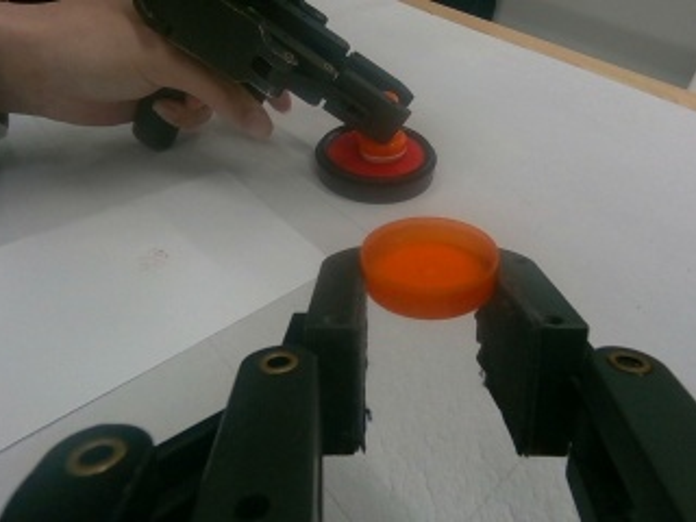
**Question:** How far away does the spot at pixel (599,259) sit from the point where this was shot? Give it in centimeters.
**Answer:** The depth is 22 cm.

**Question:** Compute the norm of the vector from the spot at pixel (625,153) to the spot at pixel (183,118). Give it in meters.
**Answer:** Around 0.27 m, point to point.

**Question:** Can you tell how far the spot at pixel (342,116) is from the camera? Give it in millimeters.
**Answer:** It's 235 mm away.

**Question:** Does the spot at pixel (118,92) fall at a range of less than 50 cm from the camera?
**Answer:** Yep

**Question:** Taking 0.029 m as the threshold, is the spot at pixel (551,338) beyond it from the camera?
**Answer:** Yep

